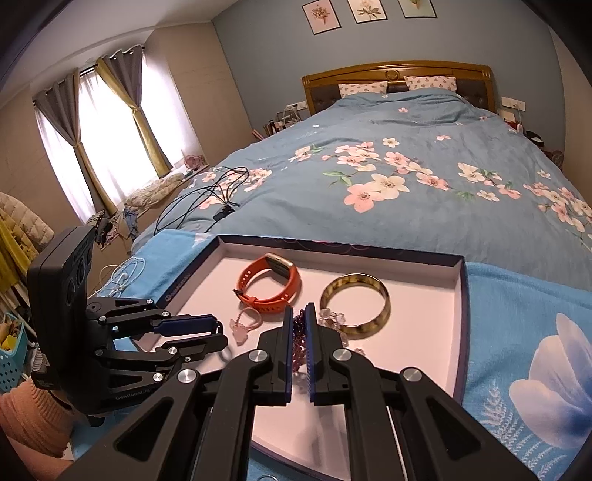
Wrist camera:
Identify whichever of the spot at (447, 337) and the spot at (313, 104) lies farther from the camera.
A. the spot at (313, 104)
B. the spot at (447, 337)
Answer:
A
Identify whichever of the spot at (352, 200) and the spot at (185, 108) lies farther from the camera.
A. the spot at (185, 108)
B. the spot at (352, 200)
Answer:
A
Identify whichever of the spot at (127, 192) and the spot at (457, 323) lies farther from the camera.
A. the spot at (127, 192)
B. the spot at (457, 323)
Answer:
A
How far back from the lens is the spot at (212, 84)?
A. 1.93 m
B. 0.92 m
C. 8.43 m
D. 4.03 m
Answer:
A
